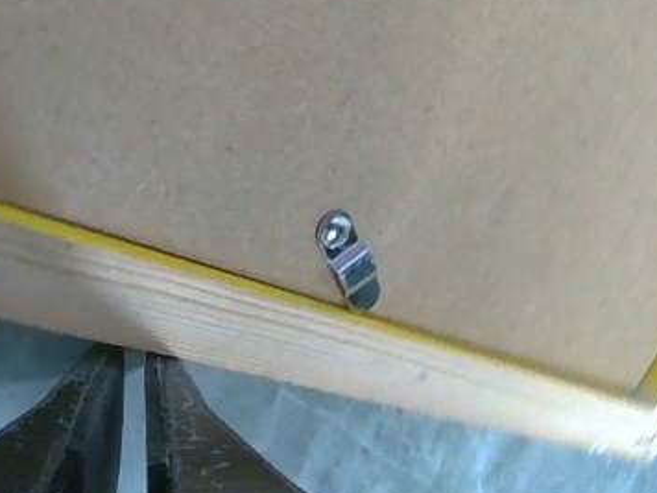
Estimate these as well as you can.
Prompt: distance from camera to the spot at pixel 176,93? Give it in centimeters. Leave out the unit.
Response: 12.8

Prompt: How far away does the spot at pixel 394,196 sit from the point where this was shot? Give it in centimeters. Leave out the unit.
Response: 16.3

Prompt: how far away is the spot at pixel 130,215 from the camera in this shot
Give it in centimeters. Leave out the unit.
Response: 13.2

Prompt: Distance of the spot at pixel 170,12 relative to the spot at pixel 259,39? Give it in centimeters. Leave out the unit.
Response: 1.7

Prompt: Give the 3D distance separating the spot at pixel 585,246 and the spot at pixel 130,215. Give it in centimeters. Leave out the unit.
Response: 11.3

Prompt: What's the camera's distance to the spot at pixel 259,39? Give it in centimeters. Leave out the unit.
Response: 13.2

